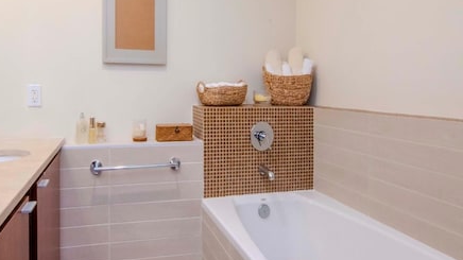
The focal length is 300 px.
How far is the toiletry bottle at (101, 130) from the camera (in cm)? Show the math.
Opposite edges: (101, 121), (101, 142)
Actual size ≈ 12.8 cm
Size in the image = 142 - 121 = 21 px
Distance = focal length · actual size / size in the image = 300 · 12.8 / 21 = 182.9 cm
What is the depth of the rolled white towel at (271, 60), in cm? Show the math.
Opposite edges: (272, 49), (272, 74)
Actual size ≈ 17.0 cm
Size in the image = 74 - 49 = 25 px
Distance = focal length · actual size / size in the image = 300 · 17.0 / 25 = 204.0 cm
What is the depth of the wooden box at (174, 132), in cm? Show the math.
Opposite edges: (155, 133), (192, 132)
Actual size ≈ 23.0 cm
Size in the image = √((192 - 155)² + (133 - 132)²) = 37 px
Distance = focal length · actual size / size in the image = 300 · 23.0 / 37 = 186.5 cm
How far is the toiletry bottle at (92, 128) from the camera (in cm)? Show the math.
Opposite edges: (92, 116), (92, 143)
Actual size ≈ 15.8 cm
Size in the image = 143 - 116 = 27 px
Distance = focal length · actual size / size in the image = 300 · 15.8 / 27 = 175.6 cm
